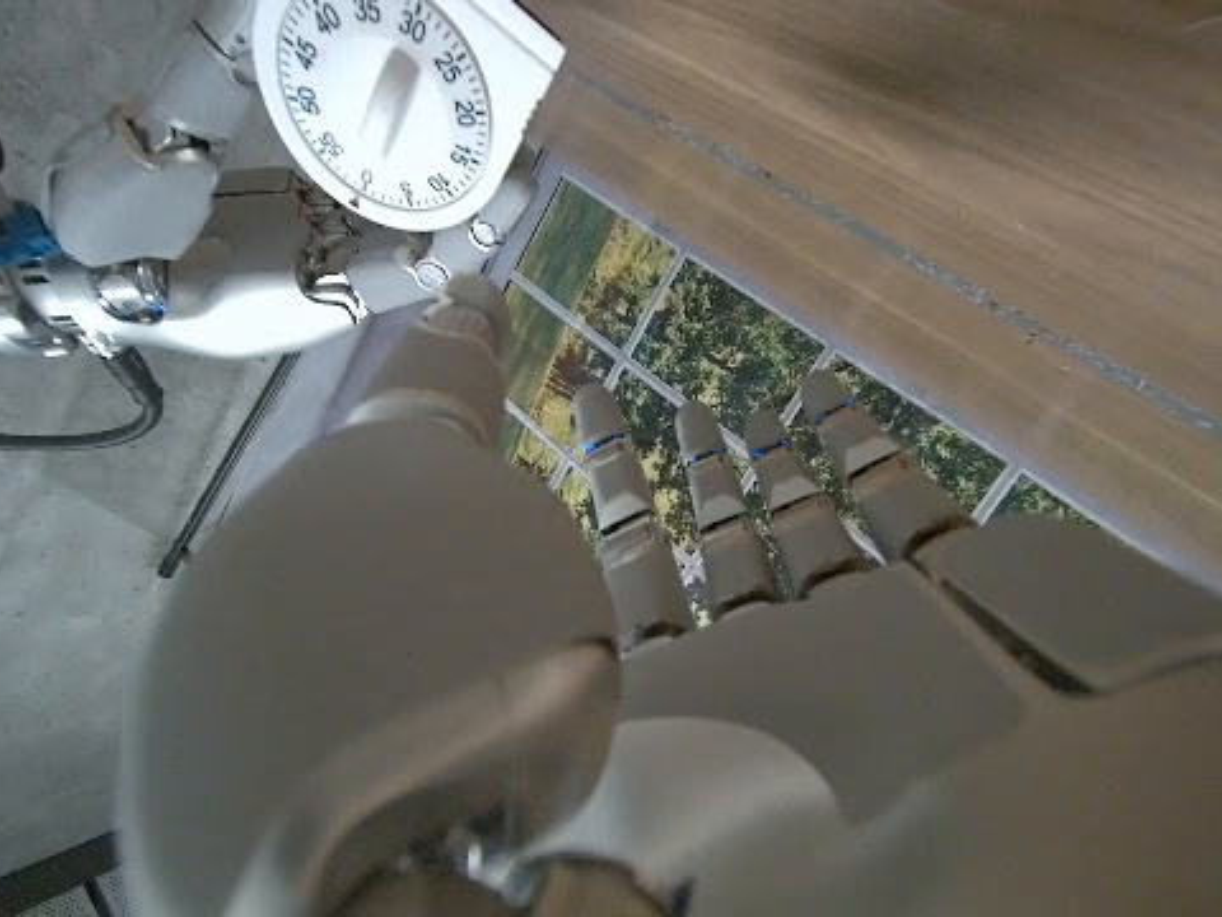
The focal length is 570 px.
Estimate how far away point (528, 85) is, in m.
0.190
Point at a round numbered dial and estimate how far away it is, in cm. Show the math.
Position in the image: (378, 77)
Edge pixels: (288, 105), (487, 105)
Span in pixels = 487 − 288 = 199 px
True span ≈ 6.3 cm
Distance from the camera = focal length × true span ÷ span in pixels = 570 × 6.3 ÷ 199 = 18.0 cm
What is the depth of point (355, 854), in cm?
4.2
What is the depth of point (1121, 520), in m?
0.477
